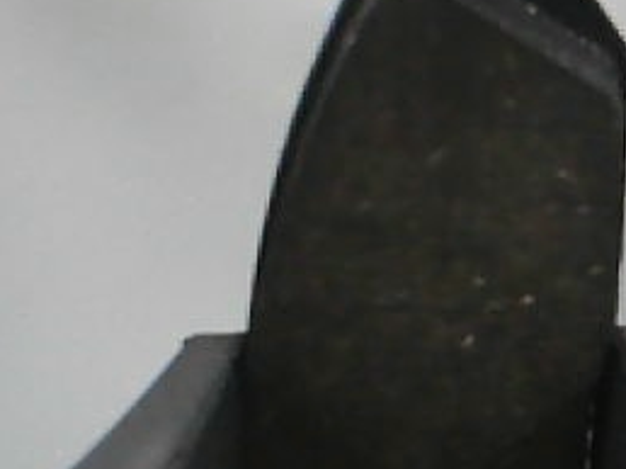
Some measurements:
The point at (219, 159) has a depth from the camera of 221.2 cm.
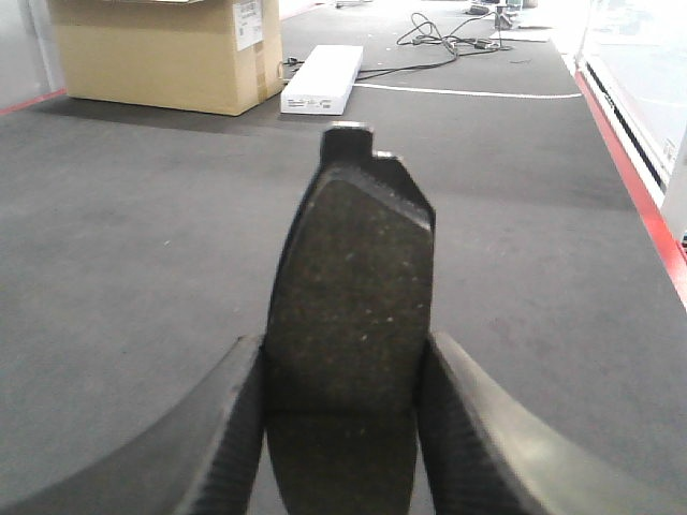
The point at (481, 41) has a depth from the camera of 195.8 cm.
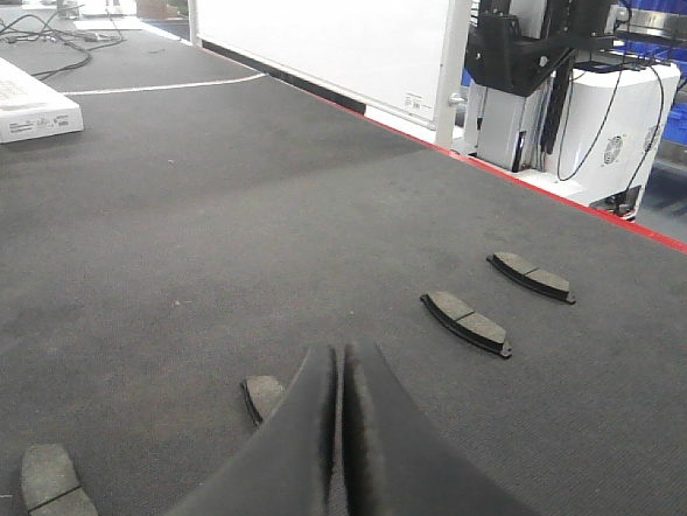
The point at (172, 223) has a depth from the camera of 74.5 cm.
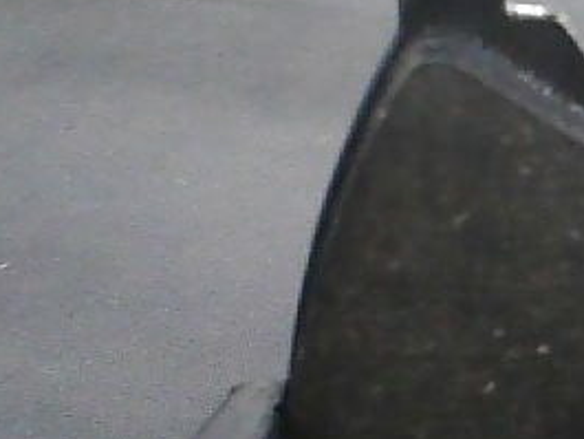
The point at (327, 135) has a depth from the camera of 74.8 cm.
